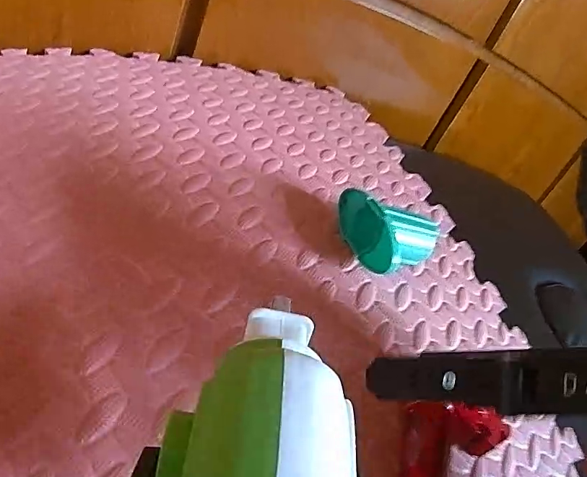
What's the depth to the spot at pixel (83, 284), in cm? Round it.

The camera is 20 centimeters from the spot at pixel (83, 284).

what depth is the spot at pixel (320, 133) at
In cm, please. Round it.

Depth: 42 centimeters.

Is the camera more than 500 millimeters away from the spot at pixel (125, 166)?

no

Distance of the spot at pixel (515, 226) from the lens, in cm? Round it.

I'd say 56 centimeters.

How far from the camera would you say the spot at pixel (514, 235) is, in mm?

Around 531 millimeters.

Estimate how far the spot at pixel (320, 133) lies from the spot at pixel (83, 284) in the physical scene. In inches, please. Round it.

I get 11 inches.

